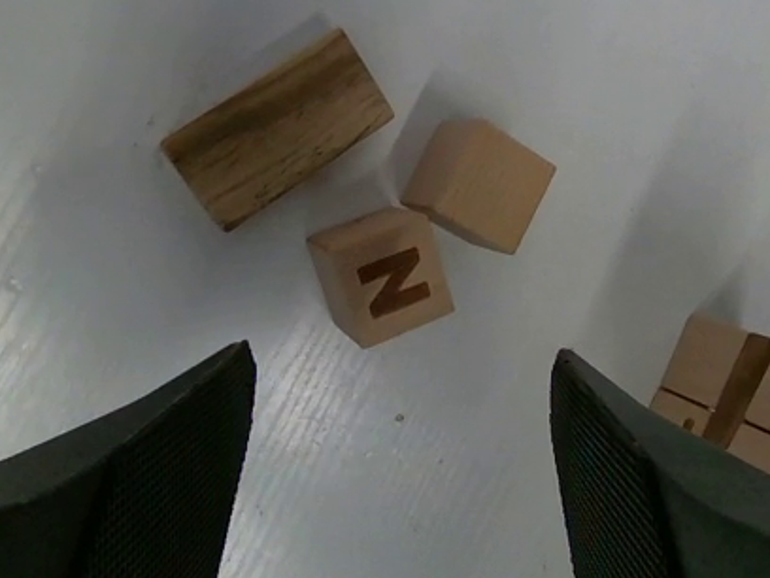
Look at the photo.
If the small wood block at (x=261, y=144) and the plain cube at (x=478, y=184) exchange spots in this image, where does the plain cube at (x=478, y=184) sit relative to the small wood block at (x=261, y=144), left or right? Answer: left
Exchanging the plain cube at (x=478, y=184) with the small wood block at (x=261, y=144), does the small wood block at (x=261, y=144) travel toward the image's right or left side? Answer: right
